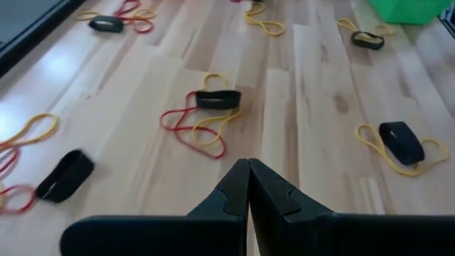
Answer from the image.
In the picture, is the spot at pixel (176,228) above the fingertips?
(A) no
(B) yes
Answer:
(A) no
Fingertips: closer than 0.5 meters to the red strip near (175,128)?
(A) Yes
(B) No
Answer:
(A) Yes
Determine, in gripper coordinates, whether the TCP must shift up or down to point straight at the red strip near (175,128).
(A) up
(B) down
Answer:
(B) down
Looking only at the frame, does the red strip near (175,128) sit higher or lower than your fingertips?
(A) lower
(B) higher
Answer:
(B) higher
